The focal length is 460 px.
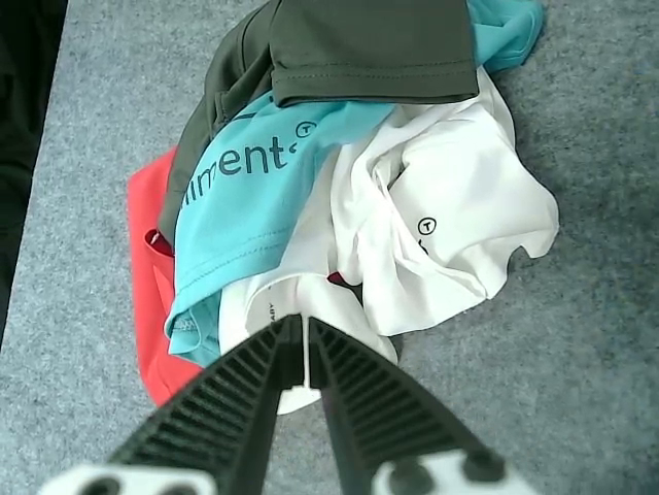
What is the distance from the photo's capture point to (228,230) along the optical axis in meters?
0.222

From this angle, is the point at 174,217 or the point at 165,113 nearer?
the point at 174,217

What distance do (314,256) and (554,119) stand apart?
16.9 cm

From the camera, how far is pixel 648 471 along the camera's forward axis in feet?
0.803

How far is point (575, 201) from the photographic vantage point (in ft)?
0.891

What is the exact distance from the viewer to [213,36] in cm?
37.1

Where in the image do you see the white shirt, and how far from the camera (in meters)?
[453, 217], 0.257 meters

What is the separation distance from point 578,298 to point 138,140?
1.119 ft

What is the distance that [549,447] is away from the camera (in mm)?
260

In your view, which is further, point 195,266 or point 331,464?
point 331,464

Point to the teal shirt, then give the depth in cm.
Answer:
[248, 197], 22.5 cm

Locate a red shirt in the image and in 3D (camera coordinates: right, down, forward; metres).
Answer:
(149,279), at (-0.121, 0.021, 0.317)

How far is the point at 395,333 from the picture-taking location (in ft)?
0.917

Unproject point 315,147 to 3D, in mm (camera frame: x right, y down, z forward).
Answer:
(-6, -49, 226)

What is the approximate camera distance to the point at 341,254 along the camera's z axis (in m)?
0.260

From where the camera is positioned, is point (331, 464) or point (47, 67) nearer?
point (331, 464)

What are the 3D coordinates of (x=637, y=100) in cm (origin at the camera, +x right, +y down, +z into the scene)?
(17.9, -8.5, 26.8)

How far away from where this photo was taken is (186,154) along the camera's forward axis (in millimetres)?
288

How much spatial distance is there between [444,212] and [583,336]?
10.4 cm

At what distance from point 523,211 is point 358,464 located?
0.649 feet
